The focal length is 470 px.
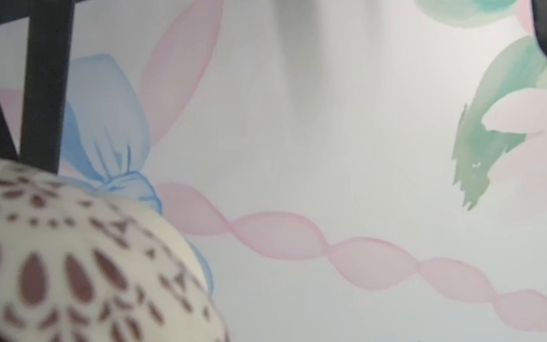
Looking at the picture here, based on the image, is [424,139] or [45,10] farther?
[424,139]

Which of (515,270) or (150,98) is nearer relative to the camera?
(150,98)

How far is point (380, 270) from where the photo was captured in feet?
0.895

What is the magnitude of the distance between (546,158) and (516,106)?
0.035 metres

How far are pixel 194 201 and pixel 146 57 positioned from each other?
7.3 cm

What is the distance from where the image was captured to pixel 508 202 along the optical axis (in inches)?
10.55

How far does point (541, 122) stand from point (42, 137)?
24.1 cm

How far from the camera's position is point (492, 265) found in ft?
0.921

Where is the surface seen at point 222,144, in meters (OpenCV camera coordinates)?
(-0.027, -0.013, 0.238)

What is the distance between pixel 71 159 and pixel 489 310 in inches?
9.86

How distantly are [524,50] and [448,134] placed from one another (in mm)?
53

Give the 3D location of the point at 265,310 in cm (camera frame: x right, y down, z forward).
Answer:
(-0.6, 7.4, 27.3)

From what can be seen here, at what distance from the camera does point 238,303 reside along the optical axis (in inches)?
10.59

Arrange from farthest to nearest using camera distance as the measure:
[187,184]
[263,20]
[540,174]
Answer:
[540,174]
[187,184]
[263,20]

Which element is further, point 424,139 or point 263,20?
point 424,139

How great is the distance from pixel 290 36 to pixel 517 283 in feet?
0.631

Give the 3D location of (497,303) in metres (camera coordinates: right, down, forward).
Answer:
(0.131, 0.073, 0.290)

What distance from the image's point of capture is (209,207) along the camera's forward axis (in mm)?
248

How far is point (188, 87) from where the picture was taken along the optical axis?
226mm

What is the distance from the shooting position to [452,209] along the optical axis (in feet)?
0.871

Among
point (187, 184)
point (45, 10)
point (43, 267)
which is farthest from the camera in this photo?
point (187, 184)

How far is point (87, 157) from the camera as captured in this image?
0.755 feet

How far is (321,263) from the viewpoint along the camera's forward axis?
0.876ft
